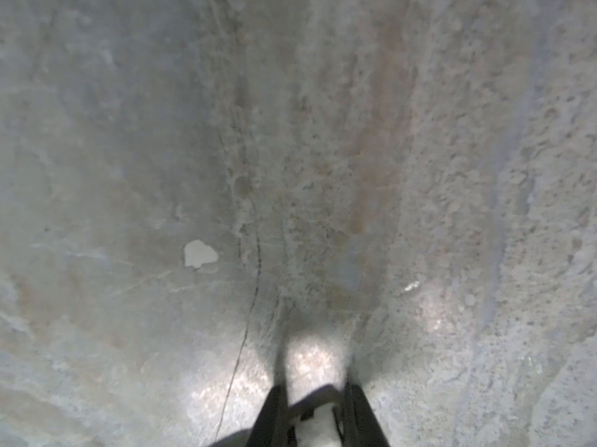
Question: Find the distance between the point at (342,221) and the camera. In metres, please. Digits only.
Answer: 0.079

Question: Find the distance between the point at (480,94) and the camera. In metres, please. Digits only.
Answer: 0.069

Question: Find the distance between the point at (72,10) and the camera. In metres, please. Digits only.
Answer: 0.067

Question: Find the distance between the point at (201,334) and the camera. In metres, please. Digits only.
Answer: 0.090

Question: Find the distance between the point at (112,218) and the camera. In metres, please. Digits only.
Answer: 0.081

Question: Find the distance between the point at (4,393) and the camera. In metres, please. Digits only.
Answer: 0.098

